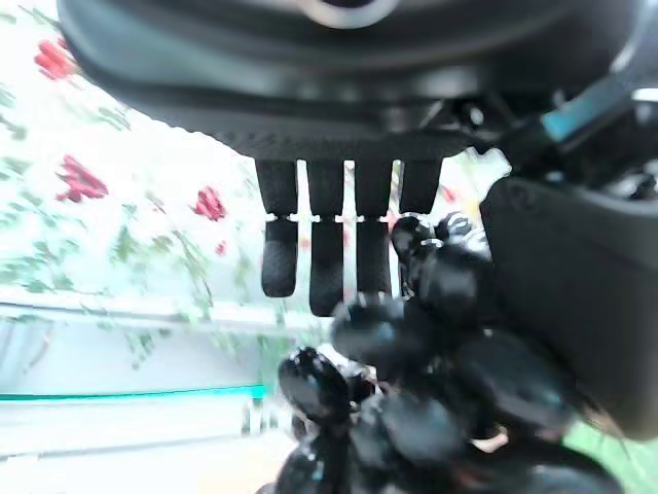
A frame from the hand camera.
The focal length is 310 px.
Question: What is the distance between the camera and point (387, 191)? Tell me briefly.
Answer: The depth is 0.126 m.

Question: Range to point (586, 390)? Tell me briefly.
Answer: 0.066 m from the camera.

Question: In this picture, how far from the camera is point (521, 254)? Tell me briefly.
Answer: The depth is 0.067 m.

